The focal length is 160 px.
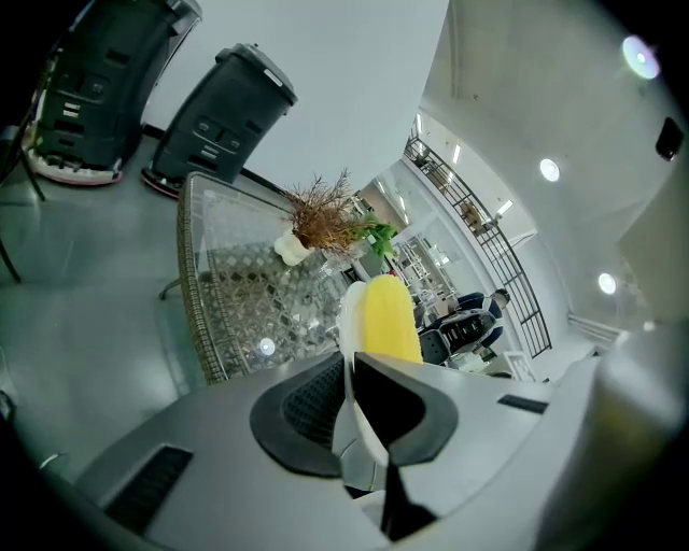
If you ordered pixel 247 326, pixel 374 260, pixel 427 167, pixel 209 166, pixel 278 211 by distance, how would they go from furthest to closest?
1. pixel 427 167
2. pixel 374 260
3. pixel 209 166
4. pixel 278 211
5. pixel 247 326

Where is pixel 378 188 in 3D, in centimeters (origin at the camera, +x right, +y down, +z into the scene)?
(107.7, -290.0, 512.2)

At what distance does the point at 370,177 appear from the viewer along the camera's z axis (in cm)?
280.0

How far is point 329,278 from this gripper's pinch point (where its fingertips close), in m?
0.56

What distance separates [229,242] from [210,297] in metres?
0.15

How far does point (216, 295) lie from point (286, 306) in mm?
169

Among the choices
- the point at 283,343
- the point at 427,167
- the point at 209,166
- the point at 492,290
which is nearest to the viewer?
the point at 283,343

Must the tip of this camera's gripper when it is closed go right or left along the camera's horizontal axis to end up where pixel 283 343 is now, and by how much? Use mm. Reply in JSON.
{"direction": "left", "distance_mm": 141}

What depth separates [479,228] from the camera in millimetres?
3738

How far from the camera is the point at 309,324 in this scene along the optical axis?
415 millimetres

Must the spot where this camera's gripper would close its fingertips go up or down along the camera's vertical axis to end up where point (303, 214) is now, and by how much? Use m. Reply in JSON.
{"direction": "up", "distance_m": 0.196}

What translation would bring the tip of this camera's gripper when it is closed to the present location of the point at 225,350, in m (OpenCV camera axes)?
(-0.198, 0.067, 0.097)

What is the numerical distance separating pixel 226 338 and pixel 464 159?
6.04 m

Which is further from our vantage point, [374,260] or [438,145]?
[438,145]

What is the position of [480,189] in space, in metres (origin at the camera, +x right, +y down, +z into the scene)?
(3.863, -2.425, 3.595)

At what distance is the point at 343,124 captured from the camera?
1513 millimetres

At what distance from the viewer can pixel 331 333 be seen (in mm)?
468

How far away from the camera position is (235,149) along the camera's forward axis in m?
0.77

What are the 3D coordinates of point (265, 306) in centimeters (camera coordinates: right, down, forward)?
(-17.8, 7.1, 33.1)

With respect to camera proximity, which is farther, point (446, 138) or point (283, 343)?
point (446, 138)

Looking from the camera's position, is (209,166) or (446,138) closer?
(209,166)

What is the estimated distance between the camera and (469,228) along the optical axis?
3.77m

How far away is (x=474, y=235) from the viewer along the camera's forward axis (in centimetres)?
373.8

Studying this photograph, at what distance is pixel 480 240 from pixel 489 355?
3.39 m

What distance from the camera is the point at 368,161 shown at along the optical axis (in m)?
2.38

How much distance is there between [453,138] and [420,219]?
2857mm

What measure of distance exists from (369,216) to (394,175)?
530.5cm
